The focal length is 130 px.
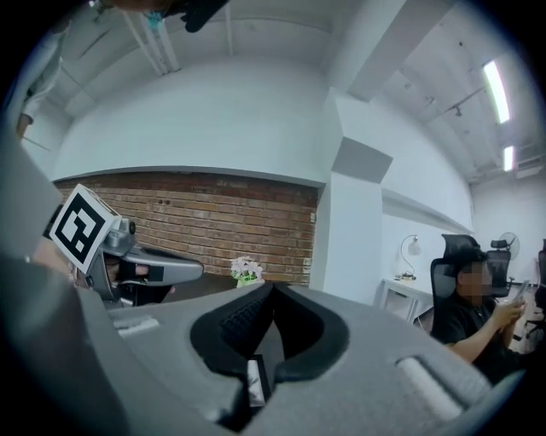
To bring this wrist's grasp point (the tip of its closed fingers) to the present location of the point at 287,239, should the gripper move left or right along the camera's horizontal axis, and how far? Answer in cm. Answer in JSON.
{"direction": "right", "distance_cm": 10.0}

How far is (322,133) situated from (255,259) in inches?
40.13

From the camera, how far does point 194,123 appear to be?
0.731 meters

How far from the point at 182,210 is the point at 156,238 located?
30.1 cm

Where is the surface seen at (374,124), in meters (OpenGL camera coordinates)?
(0.693, 0.645, -0.632)

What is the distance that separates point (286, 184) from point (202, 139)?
66.0cm

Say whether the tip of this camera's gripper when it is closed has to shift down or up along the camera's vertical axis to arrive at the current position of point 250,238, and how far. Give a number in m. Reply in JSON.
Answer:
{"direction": "down", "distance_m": 0.080}

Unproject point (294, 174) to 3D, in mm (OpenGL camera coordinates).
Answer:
(127, 267, -762)

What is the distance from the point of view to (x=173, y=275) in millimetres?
121

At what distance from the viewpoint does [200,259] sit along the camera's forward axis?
772 millimetres

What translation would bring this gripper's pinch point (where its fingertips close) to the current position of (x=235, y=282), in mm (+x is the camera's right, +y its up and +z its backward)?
(-220, -329, -601)

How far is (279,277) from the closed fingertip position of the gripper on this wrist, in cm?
78.3

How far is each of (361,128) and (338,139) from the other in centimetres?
19.5

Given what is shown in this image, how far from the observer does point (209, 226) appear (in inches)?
31.70

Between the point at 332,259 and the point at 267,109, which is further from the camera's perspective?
the point at 267,109

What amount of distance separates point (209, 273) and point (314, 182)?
90.7 centimetres

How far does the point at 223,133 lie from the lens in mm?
744

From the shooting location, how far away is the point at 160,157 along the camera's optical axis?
2.235 feet

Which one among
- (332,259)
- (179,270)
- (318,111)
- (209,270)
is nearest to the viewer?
(179,270)

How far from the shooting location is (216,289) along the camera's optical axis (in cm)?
58.0

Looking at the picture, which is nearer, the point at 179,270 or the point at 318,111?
the point at 179,270

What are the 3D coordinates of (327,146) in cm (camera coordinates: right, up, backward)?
(35.5, 48.5, -76.2)

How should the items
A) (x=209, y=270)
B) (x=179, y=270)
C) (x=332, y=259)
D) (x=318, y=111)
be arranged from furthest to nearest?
(x=318, y=111), (x=209, y=270), (x=332, y=259), (x=179, y=270)

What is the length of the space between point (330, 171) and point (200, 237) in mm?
937

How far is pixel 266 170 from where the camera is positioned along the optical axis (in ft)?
2.443

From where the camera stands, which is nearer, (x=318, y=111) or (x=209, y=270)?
(x=209, y=270)

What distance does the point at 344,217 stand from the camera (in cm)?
69.8
